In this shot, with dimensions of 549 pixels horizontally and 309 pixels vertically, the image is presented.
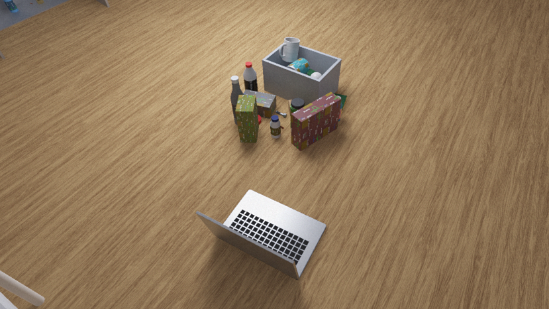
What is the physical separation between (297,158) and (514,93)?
3.647ft

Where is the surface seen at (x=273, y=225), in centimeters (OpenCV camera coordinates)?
(-0.2, 24.3, 113.0)

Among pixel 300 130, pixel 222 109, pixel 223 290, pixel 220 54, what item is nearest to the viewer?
pixel 223 290

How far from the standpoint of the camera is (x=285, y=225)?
113.0cm

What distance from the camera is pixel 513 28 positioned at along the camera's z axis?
1954 millimetres

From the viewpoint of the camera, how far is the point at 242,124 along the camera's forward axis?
4.385 ft

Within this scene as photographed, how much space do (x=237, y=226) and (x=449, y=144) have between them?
3.038ft

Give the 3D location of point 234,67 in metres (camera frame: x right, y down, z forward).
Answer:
(-0.215, -0.463, 1.788)

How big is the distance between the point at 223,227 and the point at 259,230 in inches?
8.80

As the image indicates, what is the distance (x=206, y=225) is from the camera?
102.5 cm

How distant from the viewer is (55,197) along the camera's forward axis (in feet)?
4.140

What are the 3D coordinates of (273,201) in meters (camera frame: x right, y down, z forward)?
(-0.004, 0.168, 1.196)

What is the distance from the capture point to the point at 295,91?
1.521 m

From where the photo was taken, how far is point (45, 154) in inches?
55.52

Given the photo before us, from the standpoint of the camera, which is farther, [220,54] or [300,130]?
[220,54]

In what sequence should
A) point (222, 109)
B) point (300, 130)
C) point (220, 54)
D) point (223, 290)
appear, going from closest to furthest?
point (223, 290) → point (300, 130) → point (222, 109) → point (220, 54)

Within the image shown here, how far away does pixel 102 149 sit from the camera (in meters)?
1.418

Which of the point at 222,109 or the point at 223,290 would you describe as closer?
the point at 223,290

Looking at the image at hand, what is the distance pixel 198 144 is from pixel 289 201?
0.478 meters

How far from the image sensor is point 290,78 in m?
1.487

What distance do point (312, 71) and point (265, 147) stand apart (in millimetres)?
458

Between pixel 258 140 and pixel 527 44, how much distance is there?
5.383 ft
